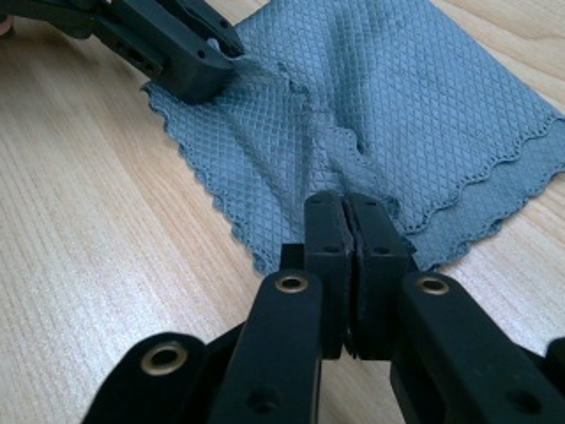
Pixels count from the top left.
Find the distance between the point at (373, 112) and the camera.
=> Somewhere near 121mm.
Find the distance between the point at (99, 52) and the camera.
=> Somewhere near 177mm.
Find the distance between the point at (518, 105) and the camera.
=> Somewhere near 117mm.
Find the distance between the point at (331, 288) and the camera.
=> Somewhere near 75mm.
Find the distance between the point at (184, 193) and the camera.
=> Somewhere near 134mm.
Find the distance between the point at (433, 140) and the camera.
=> Somewhere near 113mm.
